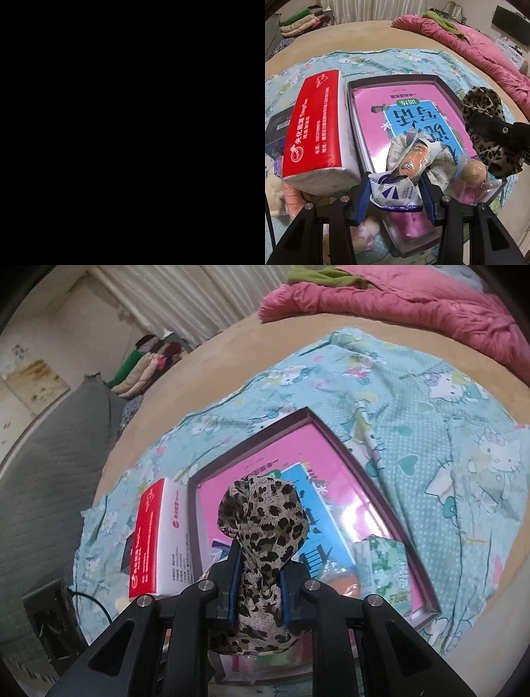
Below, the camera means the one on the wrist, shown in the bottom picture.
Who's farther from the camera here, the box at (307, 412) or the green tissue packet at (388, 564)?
the box
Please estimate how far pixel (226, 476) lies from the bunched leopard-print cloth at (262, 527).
233 millimeters
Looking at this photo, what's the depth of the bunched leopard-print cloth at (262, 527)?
97 millimeters
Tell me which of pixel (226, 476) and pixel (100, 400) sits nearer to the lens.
pixel (226, 476)
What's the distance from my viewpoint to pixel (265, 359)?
511 millimeters
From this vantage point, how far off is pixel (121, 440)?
962 millimeters
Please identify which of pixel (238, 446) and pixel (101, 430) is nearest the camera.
pixel (238, 446)
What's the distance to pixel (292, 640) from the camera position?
75 millimeters
